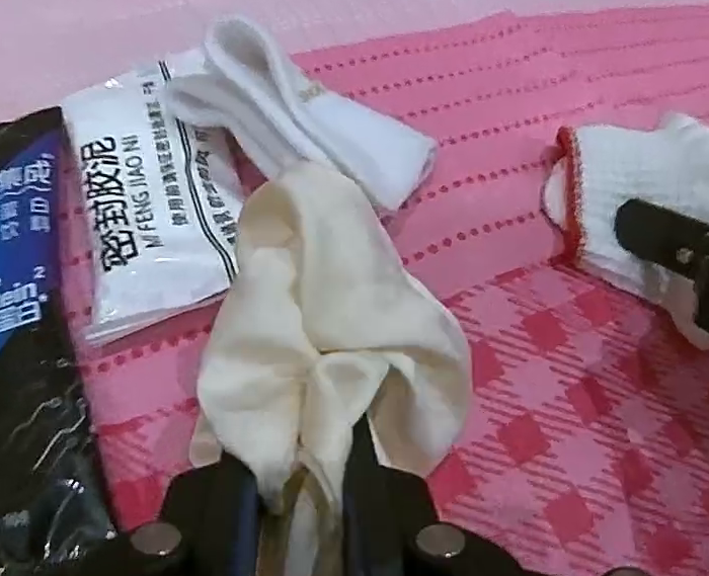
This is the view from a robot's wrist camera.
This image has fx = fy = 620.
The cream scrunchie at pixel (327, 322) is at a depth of 0.11 m.
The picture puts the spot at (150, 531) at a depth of 0.08 m.
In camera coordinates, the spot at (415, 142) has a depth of 0.20 m.
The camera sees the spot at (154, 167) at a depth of 0.19 m.
